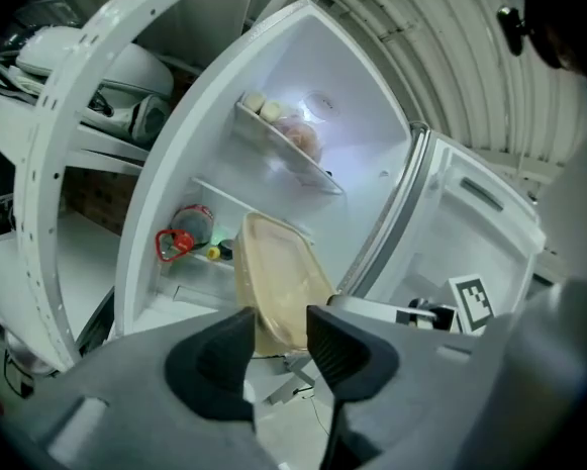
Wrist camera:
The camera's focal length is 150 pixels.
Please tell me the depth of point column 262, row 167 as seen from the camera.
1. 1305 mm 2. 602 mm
2

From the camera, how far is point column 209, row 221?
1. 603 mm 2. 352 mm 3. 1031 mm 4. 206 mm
2

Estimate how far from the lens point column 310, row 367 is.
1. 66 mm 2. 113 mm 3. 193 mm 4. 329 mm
4

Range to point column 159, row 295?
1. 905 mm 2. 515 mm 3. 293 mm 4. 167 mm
3

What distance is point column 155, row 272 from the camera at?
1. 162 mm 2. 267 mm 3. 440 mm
2

